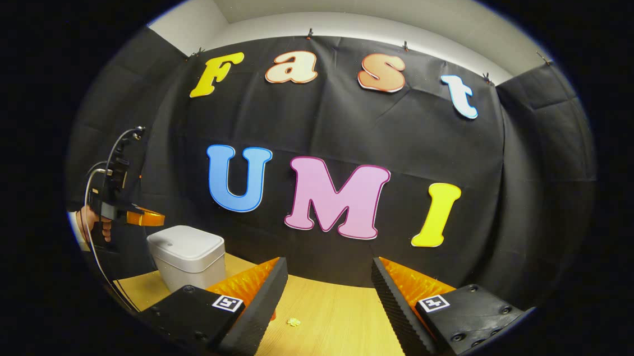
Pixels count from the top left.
Now find how far pixel (403, 247) is from pixel (288, 47). (in cm) Roughly is fine. Return JSON.
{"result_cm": 115}
What's the camera depth reading for pixel (336, 110) (cm)? Roughly is fine. Return JSON.
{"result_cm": 61}
Does the gap between the lens and pixel (288, 47) exceed 33 centimeters? Return JSON.
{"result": true}
How far back from the lens is pixel (376, 208) (cm)? Roughly is fine. Return JSON.
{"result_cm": 58}
What's the distance from my viewpoint to pixel (355, 87) (cm)? Roughly is fine. Return JSON.
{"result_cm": 62}
What is the depth value of pixel (403, 247) (cm)? Roughly is fine. Return JSON.
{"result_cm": 58}
